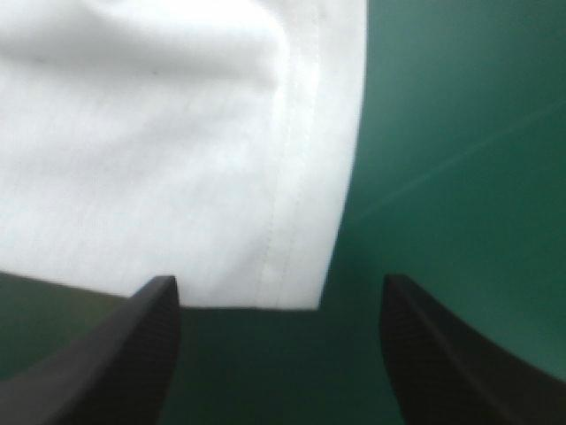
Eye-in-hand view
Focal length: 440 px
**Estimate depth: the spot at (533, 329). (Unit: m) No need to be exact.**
About 0.15 m.

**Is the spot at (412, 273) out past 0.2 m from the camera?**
nope

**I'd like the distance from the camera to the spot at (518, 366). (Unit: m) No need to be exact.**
0.08 m or so.

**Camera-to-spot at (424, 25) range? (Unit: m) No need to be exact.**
It's roughly 0.12 m from the lens.

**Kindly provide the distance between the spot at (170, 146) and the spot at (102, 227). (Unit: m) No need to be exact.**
I'd say 0.03 m.

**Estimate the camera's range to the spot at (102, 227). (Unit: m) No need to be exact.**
It's roughly 0.13 m from the lens.

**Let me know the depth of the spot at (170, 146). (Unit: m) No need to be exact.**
That's 0.12 m.

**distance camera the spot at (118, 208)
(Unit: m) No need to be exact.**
0.13 m or so.

